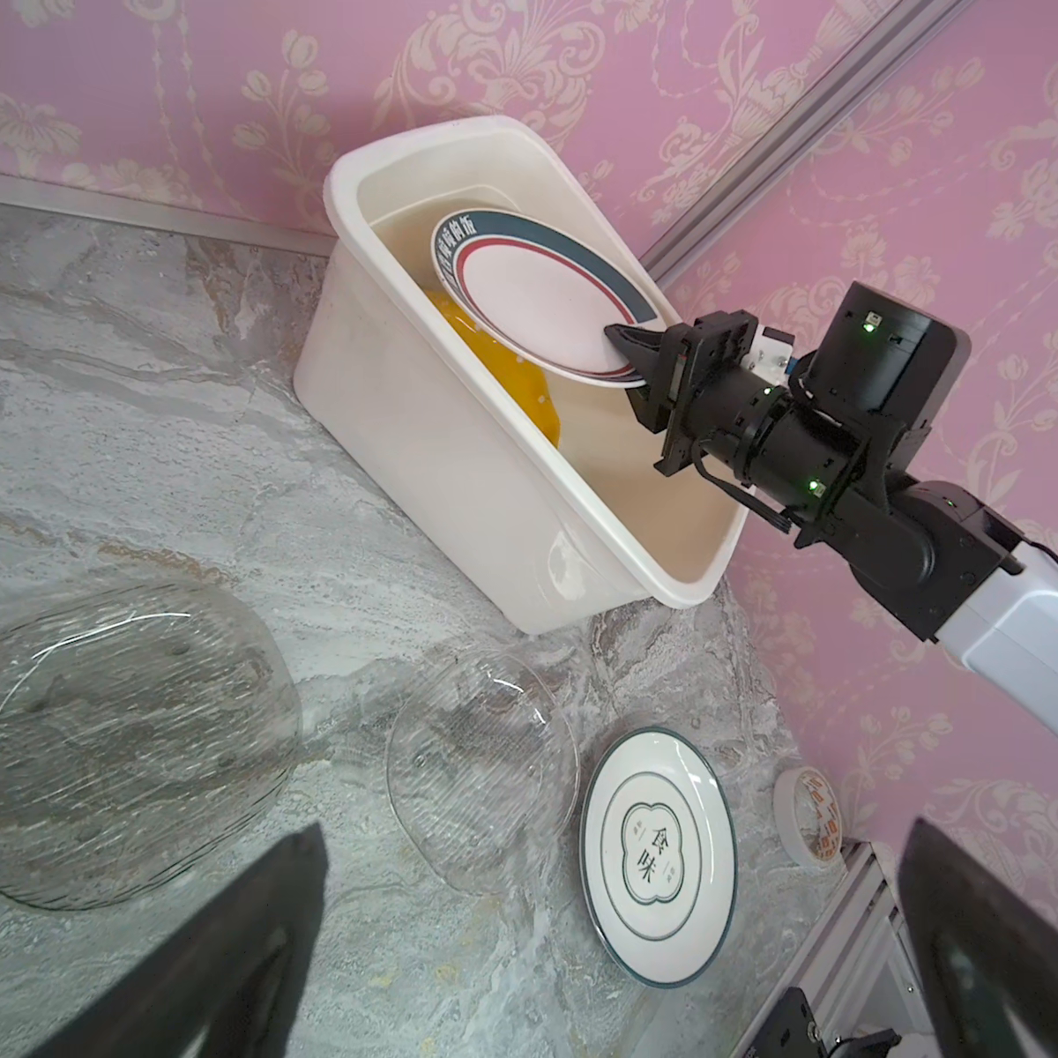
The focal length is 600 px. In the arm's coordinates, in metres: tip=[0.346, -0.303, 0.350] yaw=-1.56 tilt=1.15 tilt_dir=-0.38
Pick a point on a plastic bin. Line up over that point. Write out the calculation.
Plastic bin: pixel (414, 439)
Spot straight below the gripper: (190, 892)
Error right in the picture ≈ 0.041 m
Error up in the picture ≈ 0.249 m
Picture right, in the arm's axes = (cos(yaw), sin(yaw)) = (cos(-1.56), sin(-1.56)) = (0.011, -1.000)
Picture up, in the arm's axes = (-sin(yaw), cos(yaw)) = (1.000, 0.011)
Move = error right · picture right + error up · picture up = 0.041 · (0.011, -1.000) + 0.249 · (1.000, 0.011) = (0.249, -0.038) m
New position = tip + move = (0.346, -0.303) + (0.249, -0.038) = (0.595, -0.341) m
Distance to move = √(0.249² + (-0.038)²) = 0.252 m
Lined up to begin with (within 0.02 m)? 0.252 ≥ 0.02, so no
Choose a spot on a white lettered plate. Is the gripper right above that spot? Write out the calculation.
White lettered plate: pixel (533, 302)
Spot straight below the gripper: (190, 892)
Error right in the picture ≈ 0.084 m
Error up in the picture ≈ 0.345 m
Picture right, in the arm's axes = (cos(yaw), sin(yaw)) = (cos(-1.56), sin(-1.56)) = (0.011, -1.000)
Picture up, in the arm's axes = (-sin(yaw), cos(yaw)) = (1.000, 0.011)
Move = error right · picture right + error up · picture up = 0.084 · (0.011, -1.000) + 0.345 · (1.000, 0.011) = (0.346, -0.080) m
New position = tip + move = (0.346, -0.303) + (0.346, -0.080) = (0.692, -0.383) m
Distance to move = √(0.346² + (-0.080)²) = 0.355 m
Lined up (within 0.02 m)? 0.355 ≥ 0.02, so no
